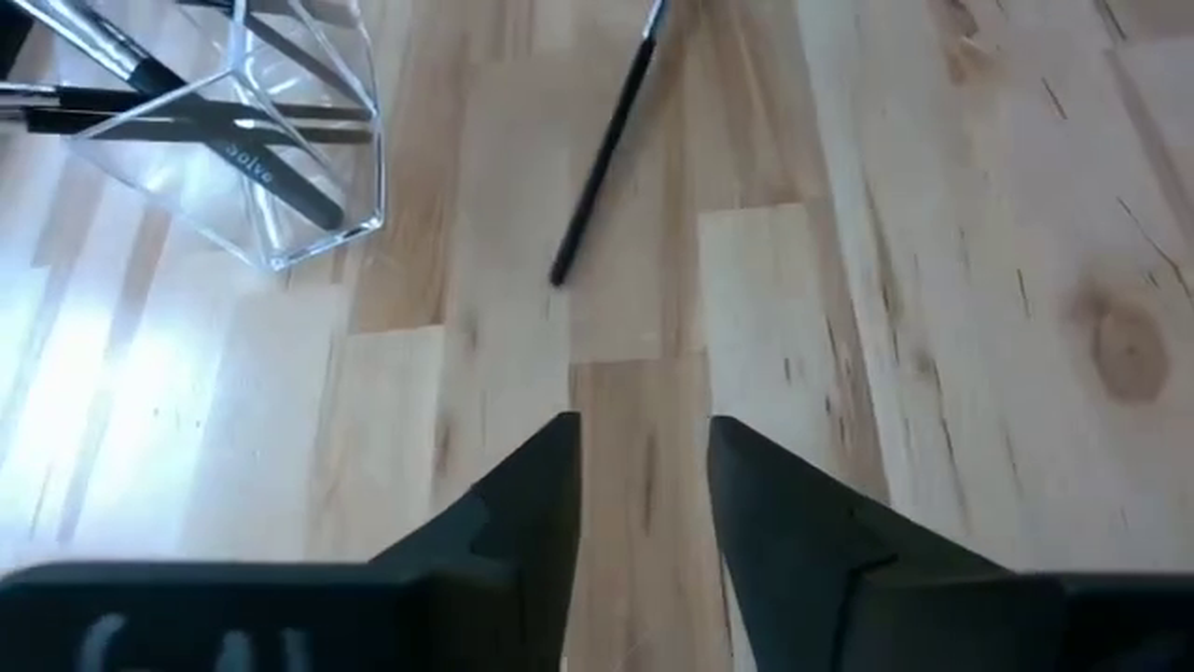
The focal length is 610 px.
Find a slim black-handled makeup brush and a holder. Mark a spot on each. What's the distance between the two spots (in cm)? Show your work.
Slim black-handled makeup brush: at (569, 245), depth: about 20.7 cm
Holder: at (247, 150), depth: about 19.3 cm
Difference in the image plane: about 10.7 cm
Depth difference = 20.7 - 19.3 = 1.4 cm
Distance = sqrt(difference in the image plane^2 + depth difference^2) = sqrt(10.7^2 + 1.4^2) = 10.8 cm
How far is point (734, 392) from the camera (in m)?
0.176
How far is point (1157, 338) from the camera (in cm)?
15.7
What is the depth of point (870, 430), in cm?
16.4
